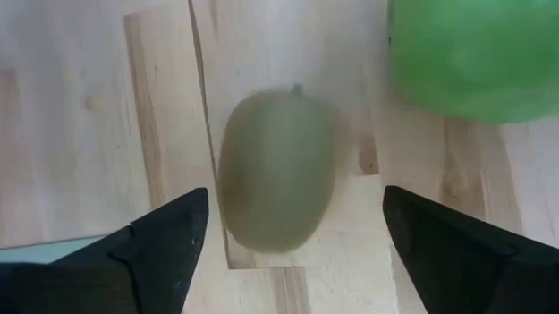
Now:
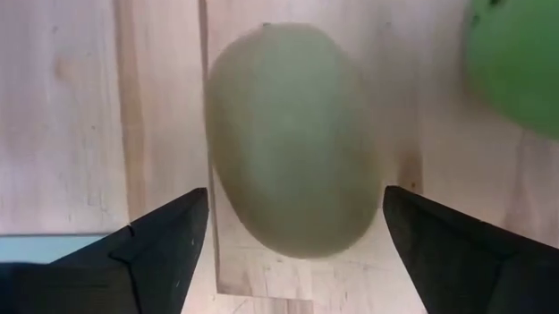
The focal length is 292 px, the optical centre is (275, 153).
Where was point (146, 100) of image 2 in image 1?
[159, 120]
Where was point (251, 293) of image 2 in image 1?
[255, 266]
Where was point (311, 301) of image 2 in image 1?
[303, 267]
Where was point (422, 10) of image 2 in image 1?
[362, 31]
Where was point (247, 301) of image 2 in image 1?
[252, 273]
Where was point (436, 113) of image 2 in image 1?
[381, 107]
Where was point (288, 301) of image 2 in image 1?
[285, 269]
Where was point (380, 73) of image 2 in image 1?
[336, 82]
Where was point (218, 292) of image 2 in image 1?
[229, 268]
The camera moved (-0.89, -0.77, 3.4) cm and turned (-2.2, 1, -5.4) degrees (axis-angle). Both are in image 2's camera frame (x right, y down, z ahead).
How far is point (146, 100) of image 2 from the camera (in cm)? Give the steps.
Same point in image 1: (159, 120)
Lens distortion: small
Corrected for the turn = (159, 120) rotated by (2.2, -1, 5.4) degrees = (157, 97)
Shift in x = 157 − 146 = 11 px
Pixels from centre = 157 − 275 = -118 px
Depth = (focal length × move right − pixels from centre × move ahead) / shift = (292 × (-0.89) − (-118) × 3.4) / 11 = (-259.88 − (-401.2)) / 11 = 141.32 / 11 = 12.8 cm
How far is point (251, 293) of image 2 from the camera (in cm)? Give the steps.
Same point in image 1: (255, 266)
Lens distortion: small
Corrected for the turn = (255, 266) rotated by (2.2, -1, 5.4) degrees = (240, 251)
Shift in y = 251 − 293 = -42 px
Pixels from centre = 251 − 153 = 98 px
Depth = (focal length × move down − pixels from centre × move ahead) / shift = (292 × (-0.77) − 98 × 3.4) / (-42) = (-224.84 − 333.2) / (-42) = -558.04 / (-42) = 13.3 cm
